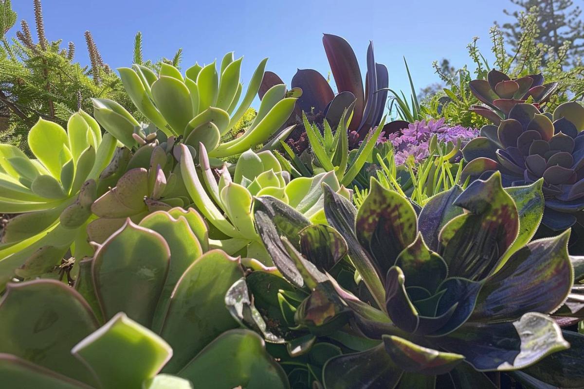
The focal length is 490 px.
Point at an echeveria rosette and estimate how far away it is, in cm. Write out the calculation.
Pixel: (196, 106)
Endpoints: (93, 101), (292, 108)
Apparent span = √((292 - 93)² + (108 - 101)²) = 199 px
True span ≈ 17.6 cm
Depth = focal length × true span / apparent span = 490 × 17.6 / 199 = 43.3 cm
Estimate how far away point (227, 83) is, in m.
0.45
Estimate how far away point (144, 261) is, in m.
0.26
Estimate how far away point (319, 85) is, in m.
0.66
